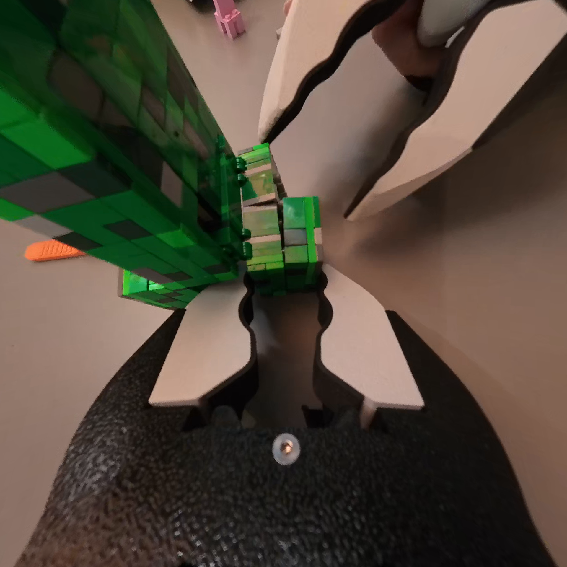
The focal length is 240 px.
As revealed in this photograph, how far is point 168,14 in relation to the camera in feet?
0.892

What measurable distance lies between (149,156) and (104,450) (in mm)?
67

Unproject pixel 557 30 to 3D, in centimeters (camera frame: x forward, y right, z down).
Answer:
(7.9, 9.1, -8.4)

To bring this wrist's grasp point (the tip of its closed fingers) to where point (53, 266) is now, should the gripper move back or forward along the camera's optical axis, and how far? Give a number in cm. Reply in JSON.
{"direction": "forward", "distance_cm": 4.5}

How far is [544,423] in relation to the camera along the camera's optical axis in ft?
0.349

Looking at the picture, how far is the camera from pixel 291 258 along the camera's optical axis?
0.326ft

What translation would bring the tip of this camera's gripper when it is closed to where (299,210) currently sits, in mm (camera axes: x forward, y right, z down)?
(-39, 6, -23)

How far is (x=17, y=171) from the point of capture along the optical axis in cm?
4.1

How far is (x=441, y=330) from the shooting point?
12.5 cm

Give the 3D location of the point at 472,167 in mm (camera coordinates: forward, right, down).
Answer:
(149, 119, -73)

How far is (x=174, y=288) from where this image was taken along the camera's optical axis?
103mm

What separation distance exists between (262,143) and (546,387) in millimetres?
177

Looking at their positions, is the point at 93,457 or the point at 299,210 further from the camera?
the point at 299,210

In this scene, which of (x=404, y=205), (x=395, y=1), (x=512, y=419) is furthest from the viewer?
(x=404, y=205)

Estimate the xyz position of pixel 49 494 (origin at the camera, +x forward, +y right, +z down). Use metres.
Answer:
(0.137, -0.135, 0.121)

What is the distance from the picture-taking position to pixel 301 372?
0.434 ft

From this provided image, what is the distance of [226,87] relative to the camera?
21.6 centimetres

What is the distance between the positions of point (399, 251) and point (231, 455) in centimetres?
13.5

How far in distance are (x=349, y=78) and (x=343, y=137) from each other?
0.061m

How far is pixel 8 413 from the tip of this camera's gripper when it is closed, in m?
0.206

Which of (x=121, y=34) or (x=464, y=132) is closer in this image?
(x=121, y=34)

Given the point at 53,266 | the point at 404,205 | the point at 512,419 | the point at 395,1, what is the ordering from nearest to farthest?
the point at 395,1 → the point at 512,419 → the point at 404,205 → the point at 53,266

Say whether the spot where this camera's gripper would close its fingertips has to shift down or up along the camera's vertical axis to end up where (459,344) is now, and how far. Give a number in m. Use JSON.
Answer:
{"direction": "down", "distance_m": 0.041}

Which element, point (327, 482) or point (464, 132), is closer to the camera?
point (327, 482)

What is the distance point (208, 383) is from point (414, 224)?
143 mm

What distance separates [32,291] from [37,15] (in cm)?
22.3

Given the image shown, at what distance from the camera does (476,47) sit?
0.274ft
